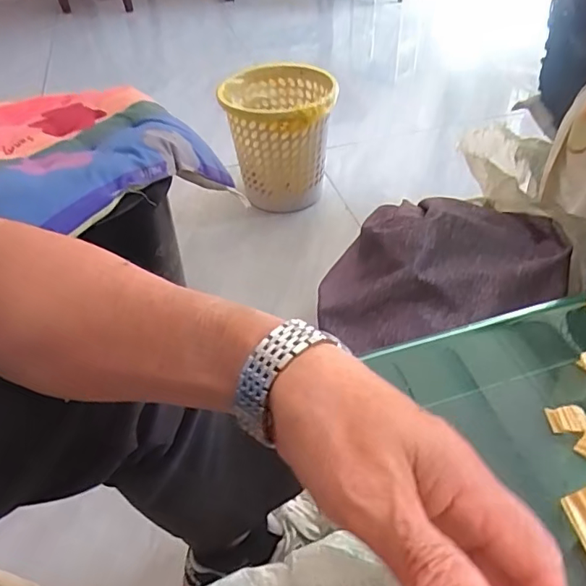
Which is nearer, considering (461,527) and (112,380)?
(461,527)

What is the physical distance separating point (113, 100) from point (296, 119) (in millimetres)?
394

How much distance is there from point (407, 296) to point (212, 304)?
537 millimetres

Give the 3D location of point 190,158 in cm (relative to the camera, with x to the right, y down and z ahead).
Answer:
(-13.9, -18.3, 71.3)

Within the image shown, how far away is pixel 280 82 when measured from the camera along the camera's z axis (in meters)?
1.19

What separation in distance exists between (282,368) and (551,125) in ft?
3.40

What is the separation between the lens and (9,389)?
0.35m

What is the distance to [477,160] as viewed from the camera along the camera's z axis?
3.192 feet

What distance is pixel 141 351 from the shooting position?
0.26 meters

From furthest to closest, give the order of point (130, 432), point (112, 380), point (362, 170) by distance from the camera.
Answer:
point (362, 170), point (130, 432), point (112, 380)

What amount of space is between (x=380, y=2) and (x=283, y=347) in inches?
90.99

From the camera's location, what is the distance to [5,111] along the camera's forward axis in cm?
77.6

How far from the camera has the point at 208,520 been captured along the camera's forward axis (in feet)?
1.60

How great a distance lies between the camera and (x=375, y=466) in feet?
0.62

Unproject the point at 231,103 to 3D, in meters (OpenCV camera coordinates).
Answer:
(-0.127, -0.395, 1.090)

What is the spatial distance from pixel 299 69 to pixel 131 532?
37.48 inches

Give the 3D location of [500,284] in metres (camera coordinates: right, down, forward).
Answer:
(0.297, -0.012, 0.750)

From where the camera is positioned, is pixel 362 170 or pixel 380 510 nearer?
pixel 380 510

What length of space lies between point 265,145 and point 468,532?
1004 mm

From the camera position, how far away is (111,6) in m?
2.39

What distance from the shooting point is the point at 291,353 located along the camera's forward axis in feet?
0.74

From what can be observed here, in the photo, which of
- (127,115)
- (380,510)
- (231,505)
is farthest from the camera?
(127,115)
